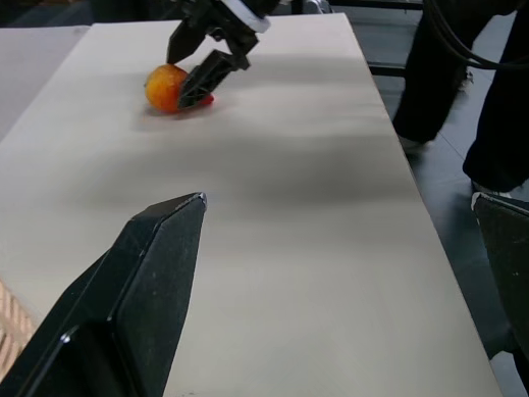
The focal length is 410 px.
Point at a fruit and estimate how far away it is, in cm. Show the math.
Pixel: (164, 89)
Edges: (159, 111), (169, 65)
Size in the image = √((169 - 159)² + (111 - 65)²) = 47 px
Physical size ≈ 4.9 cm
Distance = focal length × physical size / size in the image = 410 × 4.9 / 47 = 42.7 cm
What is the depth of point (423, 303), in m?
0.259
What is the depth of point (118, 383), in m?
0.064
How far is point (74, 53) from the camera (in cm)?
55.4
